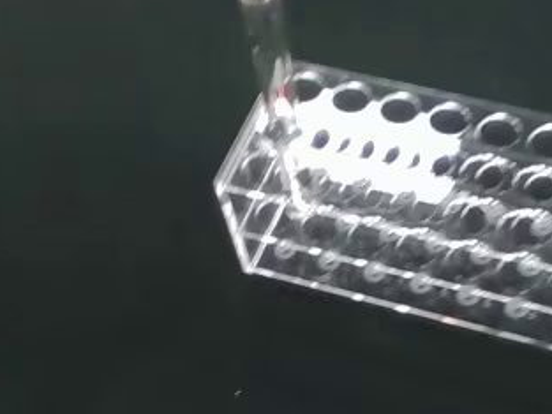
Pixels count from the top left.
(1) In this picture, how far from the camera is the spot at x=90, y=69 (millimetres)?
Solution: 649
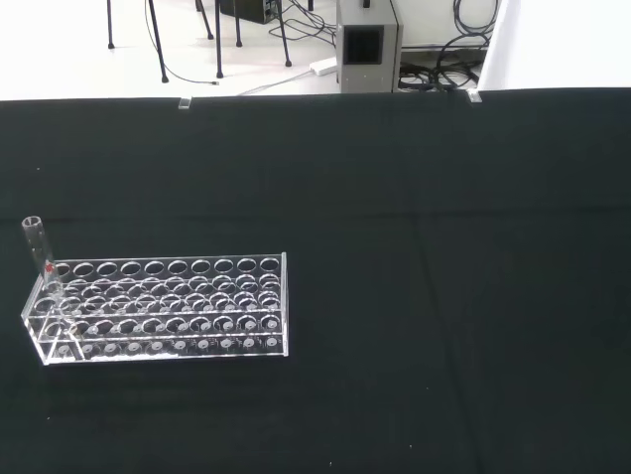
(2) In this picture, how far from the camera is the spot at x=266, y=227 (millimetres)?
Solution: 810
